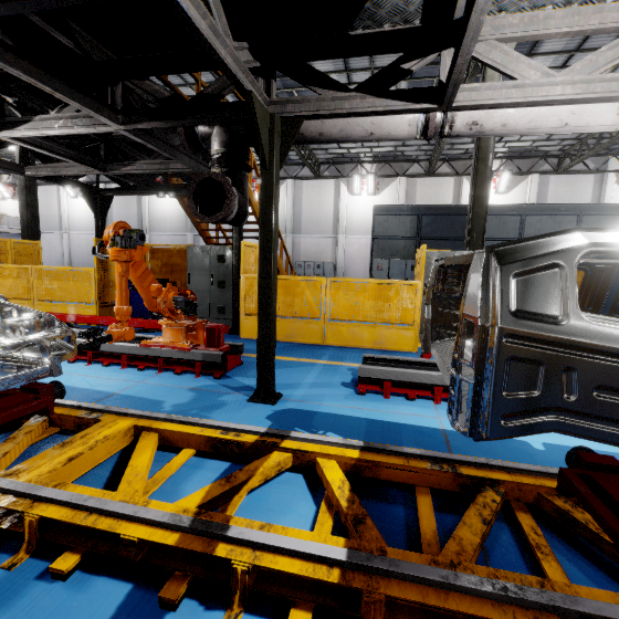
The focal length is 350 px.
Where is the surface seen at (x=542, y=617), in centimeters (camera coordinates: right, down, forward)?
(100, 133, 150)

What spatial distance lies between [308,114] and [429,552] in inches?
165

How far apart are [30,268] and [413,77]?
48.3 ft

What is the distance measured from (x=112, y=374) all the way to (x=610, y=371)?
18.9 ft

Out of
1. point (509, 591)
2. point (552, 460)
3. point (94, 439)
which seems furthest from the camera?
point (552, 460)

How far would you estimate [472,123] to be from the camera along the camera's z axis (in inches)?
153

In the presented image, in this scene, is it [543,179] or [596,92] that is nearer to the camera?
[596,92]

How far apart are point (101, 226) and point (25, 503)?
8794mm

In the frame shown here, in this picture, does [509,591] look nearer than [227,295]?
Yes

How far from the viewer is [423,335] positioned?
8.88 ft

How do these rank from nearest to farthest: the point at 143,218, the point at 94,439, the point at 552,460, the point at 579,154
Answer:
1. the point at 94,439
2. the point at 552,460
3. the point at 579,154
4. the point at 143,218

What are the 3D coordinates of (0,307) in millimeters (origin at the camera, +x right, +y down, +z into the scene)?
(-3289, -14, 3740)

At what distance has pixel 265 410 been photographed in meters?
4.14

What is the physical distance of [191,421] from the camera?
318cm

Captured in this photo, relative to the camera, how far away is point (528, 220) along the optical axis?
14435mm

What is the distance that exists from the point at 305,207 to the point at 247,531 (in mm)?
25567

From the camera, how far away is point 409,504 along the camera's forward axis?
255cm

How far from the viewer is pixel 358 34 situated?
3853mm

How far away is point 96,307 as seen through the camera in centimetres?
916

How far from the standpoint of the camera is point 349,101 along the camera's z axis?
3.97m

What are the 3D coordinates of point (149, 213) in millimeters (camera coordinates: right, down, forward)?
(-12951, -7703, 28745)

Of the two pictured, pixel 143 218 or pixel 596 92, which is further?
pixel 143 218

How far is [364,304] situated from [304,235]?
19338 millimetres
